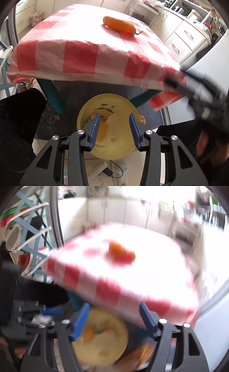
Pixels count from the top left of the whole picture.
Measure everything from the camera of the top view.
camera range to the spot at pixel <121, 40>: 16.7cm
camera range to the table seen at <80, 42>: 11.3cm
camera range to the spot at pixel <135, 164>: 41.3cm
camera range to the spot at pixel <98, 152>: 21.6cm
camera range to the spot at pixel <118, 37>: 16.9cm
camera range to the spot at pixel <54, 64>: 11.2cm
